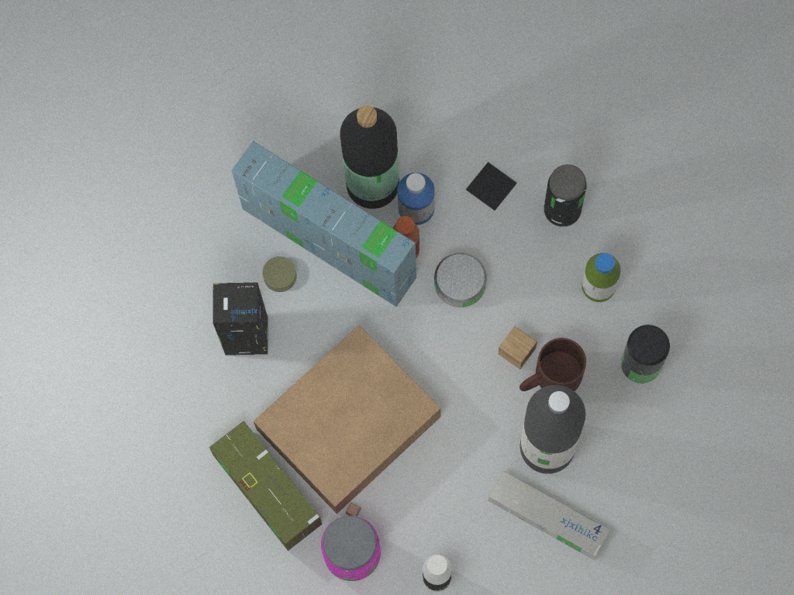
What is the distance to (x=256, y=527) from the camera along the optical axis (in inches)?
125.39

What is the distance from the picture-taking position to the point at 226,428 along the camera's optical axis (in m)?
3.231

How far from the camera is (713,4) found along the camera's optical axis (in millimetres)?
3424

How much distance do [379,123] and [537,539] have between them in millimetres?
698

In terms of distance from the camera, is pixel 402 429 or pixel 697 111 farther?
pixel 697 111

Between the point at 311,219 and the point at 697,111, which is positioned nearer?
the point at 311,219

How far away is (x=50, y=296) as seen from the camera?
3.299 meters

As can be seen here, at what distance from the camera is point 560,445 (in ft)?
9.834

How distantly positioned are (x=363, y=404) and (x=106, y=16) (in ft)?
2.709

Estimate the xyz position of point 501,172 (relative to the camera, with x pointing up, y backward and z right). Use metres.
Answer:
(0.207, -3.340, 0.172)

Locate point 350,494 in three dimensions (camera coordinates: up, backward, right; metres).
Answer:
(-0.307, -3.146, -0.073)

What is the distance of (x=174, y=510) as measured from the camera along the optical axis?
3.195 metres

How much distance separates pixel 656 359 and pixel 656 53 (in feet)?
1.893

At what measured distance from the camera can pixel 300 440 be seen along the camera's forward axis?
315.9 centimetres

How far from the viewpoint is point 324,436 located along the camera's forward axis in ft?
10.367

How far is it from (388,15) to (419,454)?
761mm

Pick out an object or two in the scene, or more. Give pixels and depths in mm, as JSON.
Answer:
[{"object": "bottle", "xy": [552, 428], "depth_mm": 2957}]
